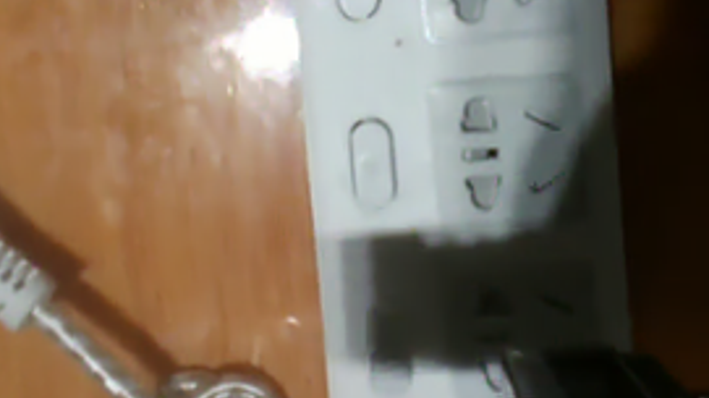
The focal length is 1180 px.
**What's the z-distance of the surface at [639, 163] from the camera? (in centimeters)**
29.1 centimeters

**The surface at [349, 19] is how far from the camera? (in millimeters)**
257 millimeters

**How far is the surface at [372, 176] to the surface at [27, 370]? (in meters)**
0.110 meters

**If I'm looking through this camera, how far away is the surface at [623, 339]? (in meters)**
0.267 meters

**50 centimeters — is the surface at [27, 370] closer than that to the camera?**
yes

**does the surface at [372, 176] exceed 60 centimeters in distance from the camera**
no

